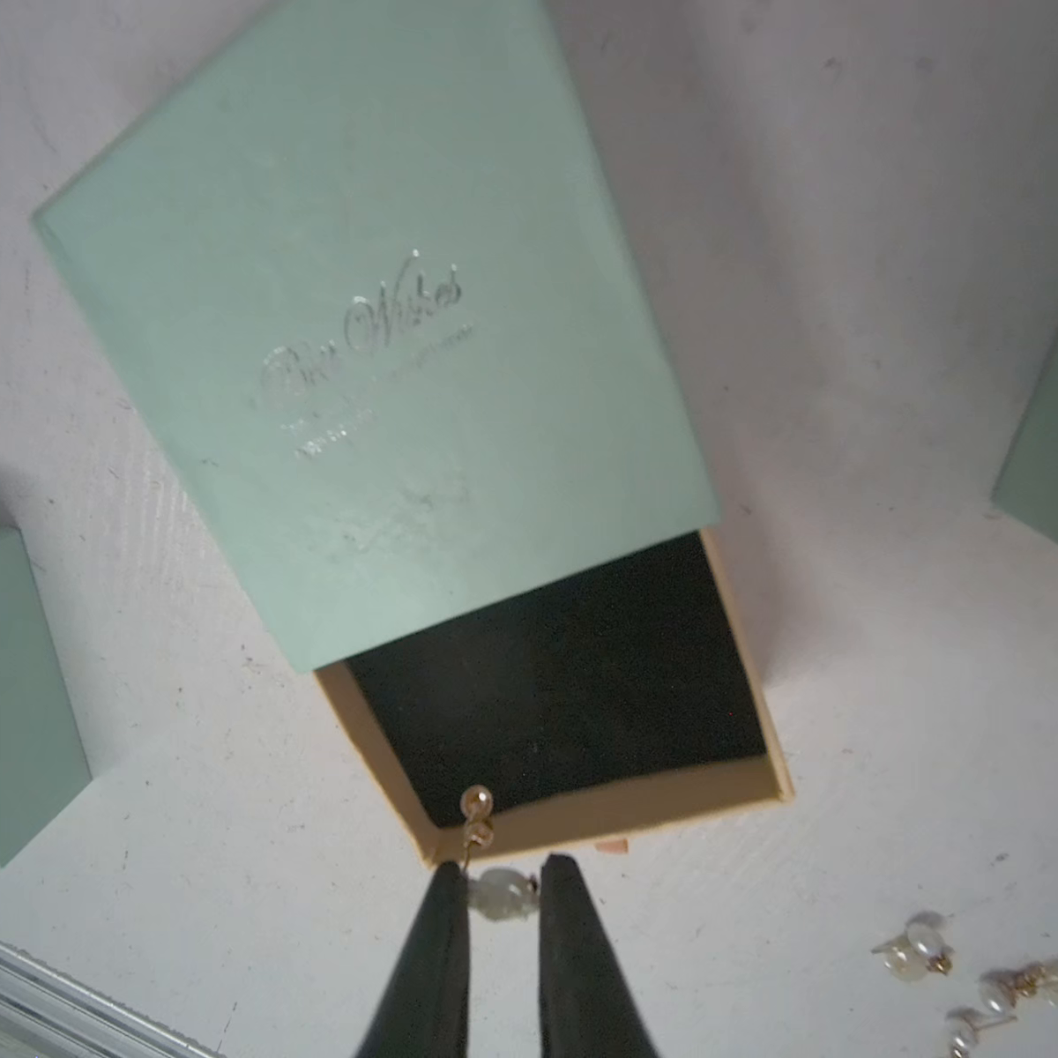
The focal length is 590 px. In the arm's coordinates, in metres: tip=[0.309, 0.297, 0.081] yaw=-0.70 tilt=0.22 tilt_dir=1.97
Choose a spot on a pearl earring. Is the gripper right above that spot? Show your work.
Pearl earring: at (914, 957)
Spot straight below the gripper: (508, 689)
Offset right in the image ≈ 0.114 m
Offset up in the image ≈ -0.076 m
Image right, in the arm's axes = (cos(yaw), sin(yaw)) = (cos(-0.70), sin(-0.70)) = (0.765, -0.644)
Image up, in the arm's axes = (-sin(yaw), cos(yaw)) = (0.644, 0.765)
Move = offset right × image right + offset up × image up = 0.114 × (0.765, -0.644) + (-0.076) × (0.644, 0.765) = (0.038, -0.132) m
New position = tip + move = (0.309, 0.297) + (0.038, -0.132) = (0.347, 0.165) m
Distance to move = √(0.038² + (-0.132)²) = 0.137 m
Lined up (within 0.02 m)? 0.137 ≥ 0.02, so no
